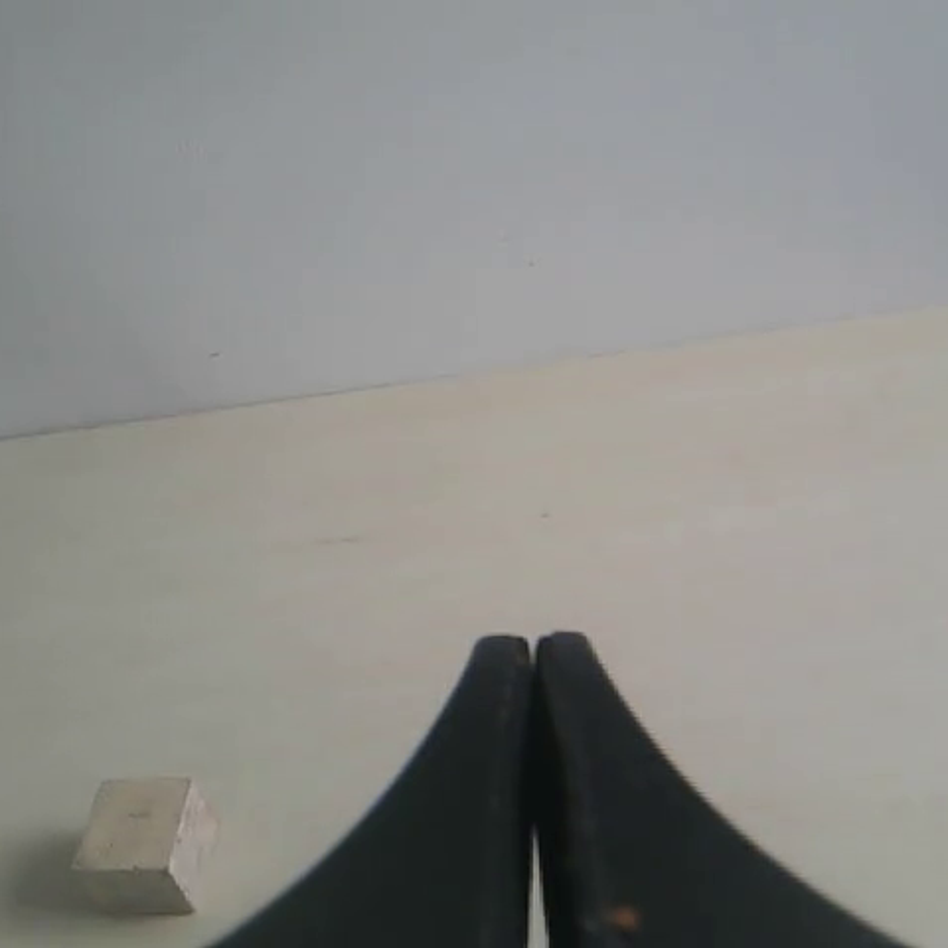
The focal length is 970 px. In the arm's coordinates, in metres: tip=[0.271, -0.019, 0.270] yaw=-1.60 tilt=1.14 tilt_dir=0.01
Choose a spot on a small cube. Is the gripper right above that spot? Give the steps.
Small cube: at (145, 844)
Spot straight below the gripper: below the picture
Gap right in the picture: about -0.166 m
Gap up in the picture: about 0.097 m
Picture right, in the arm's axes = (cos(yaw), sin(yaw)) = (cos(-1.60), sin(-1.60)) = (-0.029, -1.000)
Picture up, in the arm's axes = (-sin(yaw), cos(yaw)) = (1.000, -0.029)
Move = gap right * picture right + gap up * picture up = -0.166 * (-0.029, -1.000) + 0.097 * (1.000, -0.029) = (0.102, 0.163) m
Goal = tip + move = (0.271, -0.019) + (0.102, 0.163) = (0.373, 0.144) m
Distance to move = sqrt(0.102^2 + 0.163^2) = 0.192 m
Lined up (within 0.02 m)? 0.192 >= 0.02, so no
